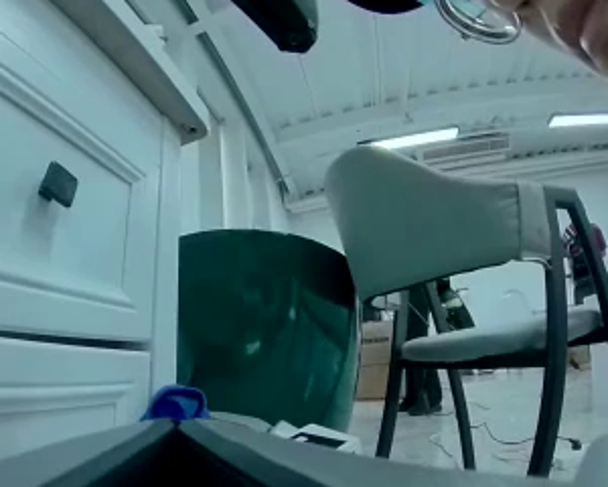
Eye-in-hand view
far object the grey chair at [442, 230] vs point [138, 197] = The grey chair at [442, 230].
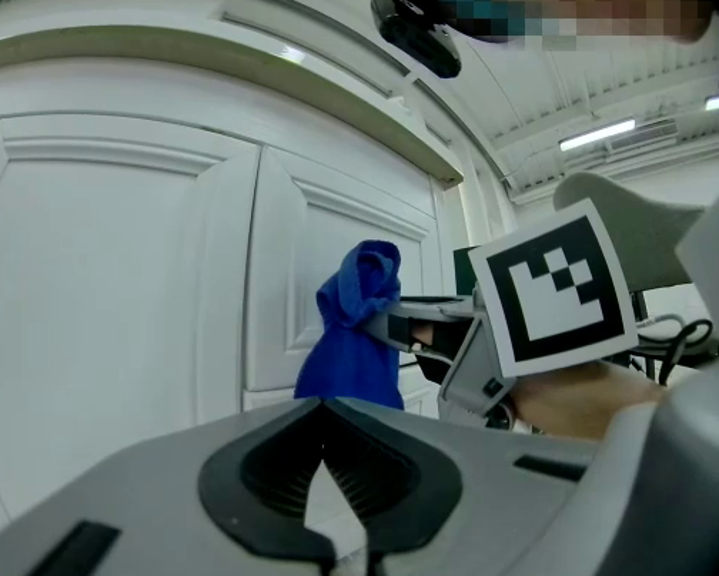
far object point [400, 171] vs point [173, 177] = Point [400, 171].
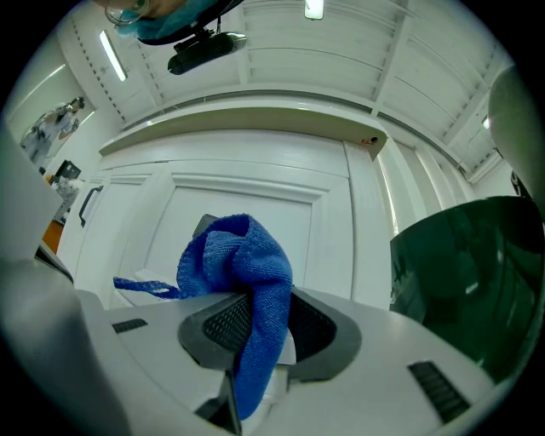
far object the cloth at [248, 280] vs point [257, 111] = Point [257, 111].
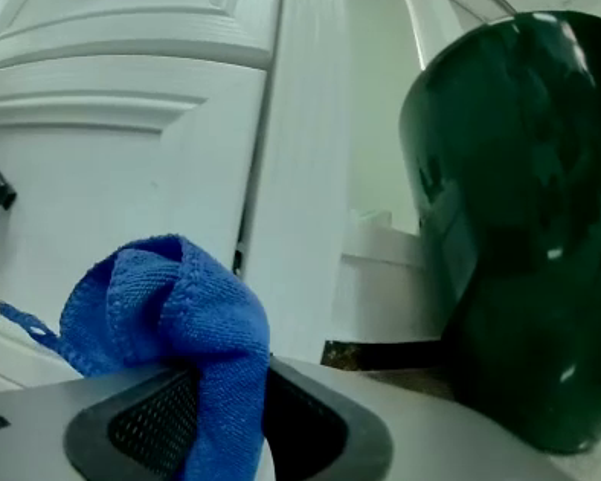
far object the cloth at [182, 332] vs point [374, 306] = Point [374, 306].
